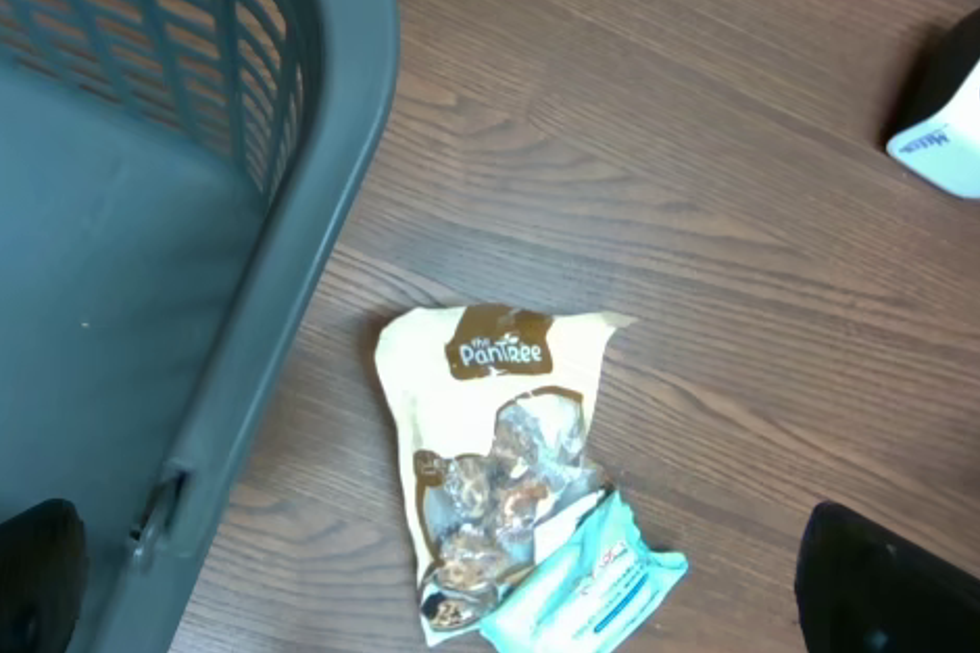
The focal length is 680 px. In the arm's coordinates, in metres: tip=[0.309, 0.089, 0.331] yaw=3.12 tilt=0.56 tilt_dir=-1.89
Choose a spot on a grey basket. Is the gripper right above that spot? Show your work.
Grey basket: pixel (80, 99)
Spot straight below the gripper: (332, 393)
Error right in the image ≈ -0.149 m
Error up in the image ≈ 0.169 m
Image right, in the arm's axes = (cos(yaw), sin(yaw)) = (cos(3.12), sin(3.12)) = (-1.000, 0.022)
Image up, in the arm's axes = (-sin(yaw), cos(yaw)) = (-0.022, -1.000)
Move = error right × image right + error up × image up = -0.149 × (-1.000, 0.022) + 0.169 × (-0.022, -1.000) = (0.145, -0.172) m
New position = tip + move = (0.309, 0.089) + (0.145, -0.172) = (0.454, -0.083) m
Distance to move = √(0.145² + (-0.172)²) = 0.225 m
Lined up (within 0.02 m)? 0.225 ≥ 0.02, so no
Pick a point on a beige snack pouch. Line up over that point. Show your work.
Beige snack pouch: pixel (486, 368)
Spot straight below the gripper: (332, 393)
Error right in the image ≈ 0.089 m
Error up in the image ≈ 0.017 m
Image right, in the arm's axes = (cos(yaw), sin(yaw)) = (cos(3.12), sin(3.12)) = (-1.000, 0.022)
Image up, in the arm's axes = (-sin(yaw), cos(yaw)) = (-0.022, -1.000)
Move = error right × image right + error up × image up = 0.089 × (-1.000, 0.022) + 0.017 × (-0.022, -1.000) = (-0.089, -0.015) m
New position = tip + move = (0.309, 0.089) + (-0.089, -0.015) = (0.220, 0.074) m
Distance to move = √((-0.089)² + (-0.015)²) = 0.090 m
Lined up already (within 0.02 m)? 0.090 ≥ 0.02, so no
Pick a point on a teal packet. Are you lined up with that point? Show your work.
Teal packet: pixel (593, 591)
Spot straight below the gripper: (332, 393)
Error right in the image ≈ 0.159 m
Error up in the image ≈ -0.119 m
Image right, in the arm's axes = (cos(yaw), sin(yaw)) = (cos(3.12), sin(3.12)) = (-1.000, 0.022)
Image up, in the arm's axes = (-sin(yaw), cos(yaw)) = (-0.022, -1.000)
Move = error right × image right + error up × image up = 0.159 × (-1.000, 0.022) + (-0.119) × (-0.022, -1.000) = (-0.156, 0.122) m
New position = tip + move = (0.309, 0.089) + (-0.156, 0.122) = (0.153, 0.211) m
Distance to move = √((-0.156)² + 0.122²) = 0.198 m
Lined up (within 0.02 m)? 0.198 ≥ 0.02, so no
